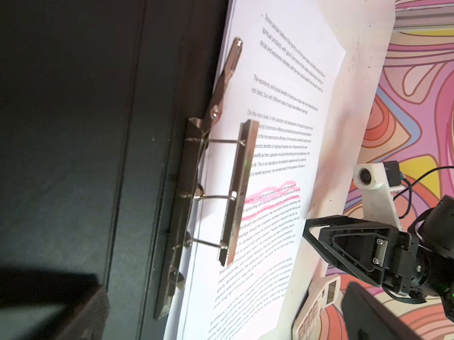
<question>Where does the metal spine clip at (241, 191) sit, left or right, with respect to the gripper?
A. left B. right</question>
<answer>B</answer>
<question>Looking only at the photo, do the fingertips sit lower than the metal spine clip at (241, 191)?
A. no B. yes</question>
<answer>B</answer>
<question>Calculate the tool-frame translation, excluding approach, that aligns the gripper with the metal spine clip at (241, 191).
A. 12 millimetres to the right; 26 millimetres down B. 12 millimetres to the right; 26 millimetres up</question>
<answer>B</answer>
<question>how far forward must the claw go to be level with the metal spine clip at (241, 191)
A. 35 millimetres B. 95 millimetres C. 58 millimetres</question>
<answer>A</answer>
